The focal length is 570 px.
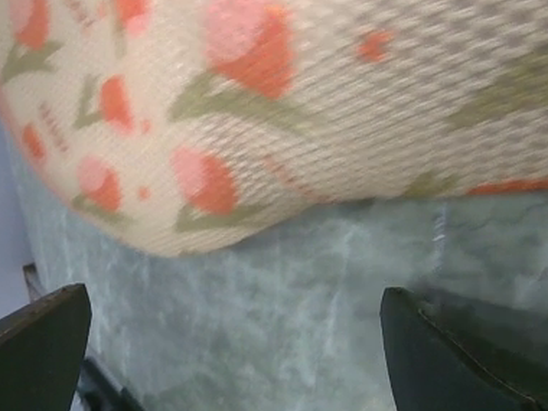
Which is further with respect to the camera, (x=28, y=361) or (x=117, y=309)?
(x=117, y=309)

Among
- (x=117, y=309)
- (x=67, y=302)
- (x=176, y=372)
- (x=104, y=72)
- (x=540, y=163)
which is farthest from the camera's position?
(x=117, y=309)

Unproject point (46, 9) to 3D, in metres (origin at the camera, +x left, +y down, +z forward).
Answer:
(0.076, -0.066, 0.189)

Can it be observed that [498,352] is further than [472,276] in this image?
No

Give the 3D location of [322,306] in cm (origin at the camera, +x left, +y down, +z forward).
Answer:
(-1.6, 3.3, 18.5)

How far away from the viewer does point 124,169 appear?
18.4 cm

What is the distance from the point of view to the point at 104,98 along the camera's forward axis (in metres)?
0.180

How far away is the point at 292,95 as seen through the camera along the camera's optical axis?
0.336 ft

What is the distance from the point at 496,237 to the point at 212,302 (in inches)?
5.98

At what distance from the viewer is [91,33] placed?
17.5 cm

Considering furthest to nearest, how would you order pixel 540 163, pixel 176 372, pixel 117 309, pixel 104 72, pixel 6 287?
pixel 6 287
pixel 117 309
pixel 176 372
pixel 104 72
pixel 540 163

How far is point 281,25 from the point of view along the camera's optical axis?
93mm

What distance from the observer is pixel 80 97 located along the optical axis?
0.629 feet

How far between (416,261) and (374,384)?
1.92 inches

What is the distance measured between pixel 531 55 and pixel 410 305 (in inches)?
2.77

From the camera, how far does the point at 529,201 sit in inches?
4.62

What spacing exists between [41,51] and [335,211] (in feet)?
0.397

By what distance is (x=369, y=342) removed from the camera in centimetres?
16.9

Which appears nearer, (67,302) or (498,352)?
(498,352)

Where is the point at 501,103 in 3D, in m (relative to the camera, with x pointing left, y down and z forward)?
(-0.031, -0.014, 0.080)

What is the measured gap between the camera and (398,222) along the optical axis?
14.8 centimetres

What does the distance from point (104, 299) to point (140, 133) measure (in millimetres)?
266

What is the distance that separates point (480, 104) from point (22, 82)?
0.621ft
